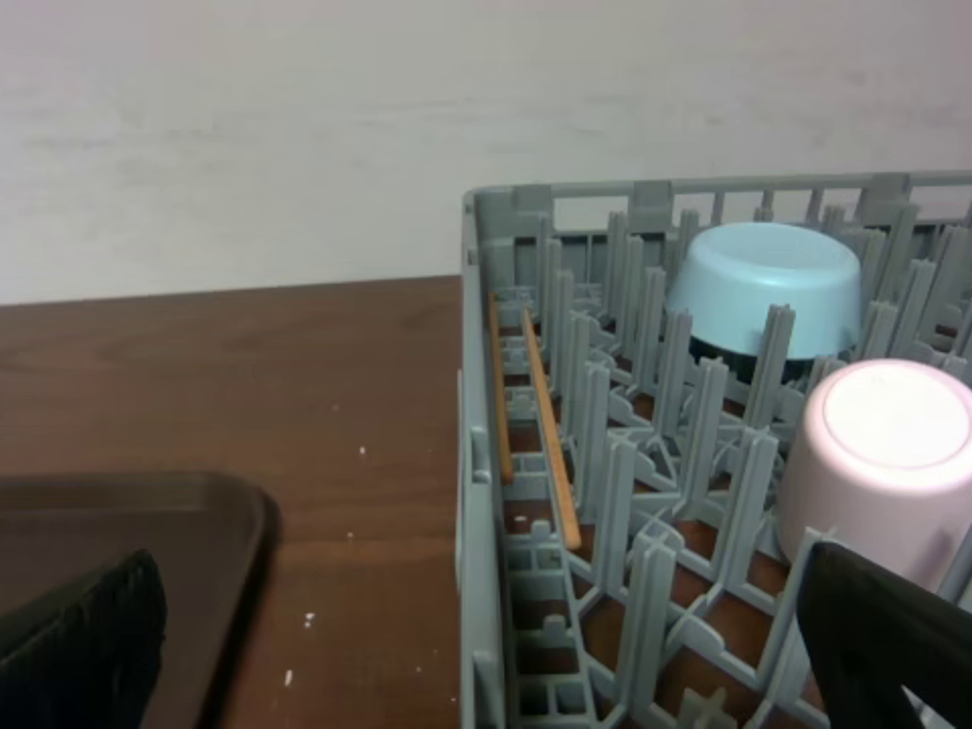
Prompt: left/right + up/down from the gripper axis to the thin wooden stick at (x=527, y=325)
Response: 4.3 centimeters right / 10.6 centimeters down

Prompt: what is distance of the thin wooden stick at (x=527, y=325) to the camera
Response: About 48.4 centimeters

